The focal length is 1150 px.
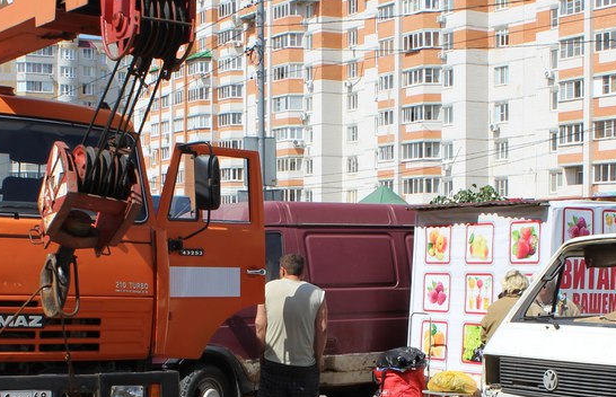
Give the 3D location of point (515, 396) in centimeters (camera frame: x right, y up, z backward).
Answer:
(146, -140, -799)

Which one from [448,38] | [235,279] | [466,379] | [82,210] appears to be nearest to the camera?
[82,210]

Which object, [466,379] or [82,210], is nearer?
[82,210]

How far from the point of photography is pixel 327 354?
13083 mm

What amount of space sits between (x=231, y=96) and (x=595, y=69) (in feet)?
95.7

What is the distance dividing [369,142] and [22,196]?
6244 cm

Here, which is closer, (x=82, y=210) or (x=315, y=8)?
(x=82, y=210)

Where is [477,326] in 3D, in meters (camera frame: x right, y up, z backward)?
(1.83, -1.38, -12.24)

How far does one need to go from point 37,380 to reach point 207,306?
1703 mm

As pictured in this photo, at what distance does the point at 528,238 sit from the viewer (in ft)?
38.7

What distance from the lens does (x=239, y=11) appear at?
7642 centimetres

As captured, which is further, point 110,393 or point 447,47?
point 447,47

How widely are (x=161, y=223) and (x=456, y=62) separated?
5568 cm

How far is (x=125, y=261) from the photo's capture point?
8.04 metres

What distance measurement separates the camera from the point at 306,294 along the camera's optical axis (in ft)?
31.3

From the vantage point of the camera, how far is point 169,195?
8483 mm

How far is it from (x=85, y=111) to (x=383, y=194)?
25368 mm

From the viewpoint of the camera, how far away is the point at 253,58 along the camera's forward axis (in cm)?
6621

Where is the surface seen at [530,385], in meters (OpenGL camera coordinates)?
(1.55, -1.30, -7.86)

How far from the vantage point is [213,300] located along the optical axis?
9.01 m

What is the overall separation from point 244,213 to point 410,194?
177ft

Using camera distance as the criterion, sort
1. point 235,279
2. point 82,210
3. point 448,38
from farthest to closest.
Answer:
point 448,38
point 235,279
point 82,210

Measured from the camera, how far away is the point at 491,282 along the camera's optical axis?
480 inches
